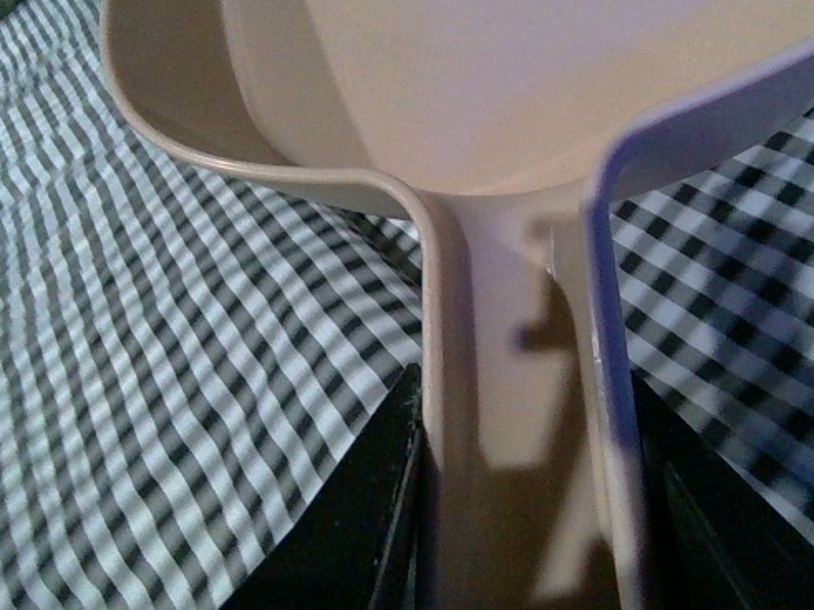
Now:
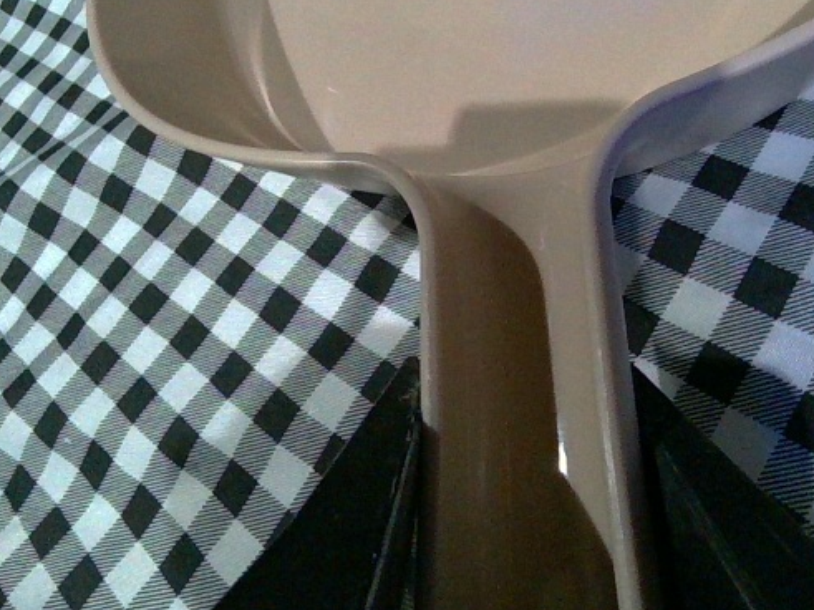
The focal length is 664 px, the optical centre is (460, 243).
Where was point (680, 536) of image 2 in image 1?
on the gripper
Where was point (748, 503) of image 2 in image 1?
on the gripper
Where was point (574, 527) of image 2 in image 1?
on the gripper
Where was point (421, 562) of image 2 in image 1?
on the gripper
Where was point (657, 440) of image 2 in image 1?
on the gripper
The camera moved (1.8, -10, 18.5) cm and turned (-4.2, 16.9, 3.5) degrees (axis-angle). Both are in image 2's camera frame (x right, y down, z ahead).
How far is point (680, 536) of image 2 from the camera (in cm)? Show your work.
In image 1: it moves with the camera, so can't triangulate
Depth by eye ≈ 7.3 cm
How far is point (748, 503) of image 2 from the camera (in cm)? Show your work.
In image 1: it moves with the camera, so can't triangulate
Depth by eye ≈ 7.0 cm
